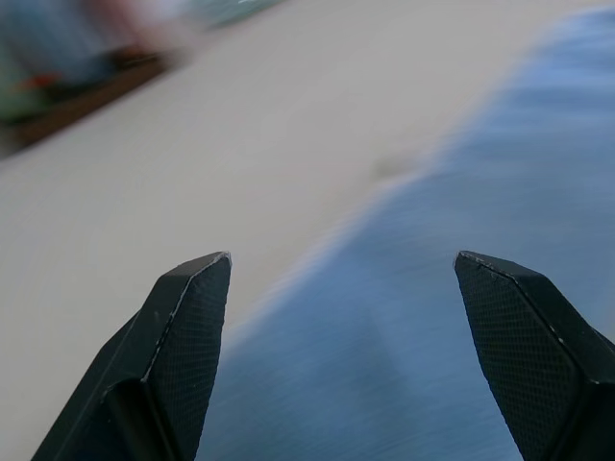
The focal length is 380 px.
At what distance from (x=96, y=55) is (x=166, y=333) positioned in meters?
0.48

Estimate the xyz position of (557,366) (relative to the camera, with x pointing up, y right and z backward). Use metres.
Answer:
(-0.022, 0.041, -0.062)

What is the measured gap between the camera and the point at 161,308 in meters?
0.07

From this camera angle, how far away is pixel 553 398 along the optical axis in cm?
6.2

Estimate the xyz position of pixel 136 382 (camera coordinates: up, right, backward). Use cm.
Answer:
(-2.3, -2.6, -5.7)

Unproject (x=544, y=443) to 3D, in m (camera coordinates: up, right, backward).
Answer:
(-0.036, 0.041, -0.064)

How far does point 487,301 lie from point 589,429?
0.03m

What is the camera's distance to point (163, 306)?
0.222 ft

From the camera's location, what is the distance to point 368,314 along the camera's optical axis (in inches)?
5.69

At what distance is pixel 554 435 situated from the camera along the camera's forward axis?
6.2 cm

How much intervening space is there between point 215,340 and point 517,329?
0.207 ft

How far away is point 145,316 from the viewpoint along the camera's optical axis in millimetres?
66

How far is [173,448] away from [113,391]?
0.049 feet

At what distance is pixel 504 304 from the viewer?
7.7cm

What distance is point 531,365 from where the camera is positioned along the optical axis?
68 millimetres

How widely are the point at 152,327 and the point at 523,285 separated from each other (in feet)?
0.23

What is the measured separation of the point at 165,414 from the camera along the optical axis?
0.201ft
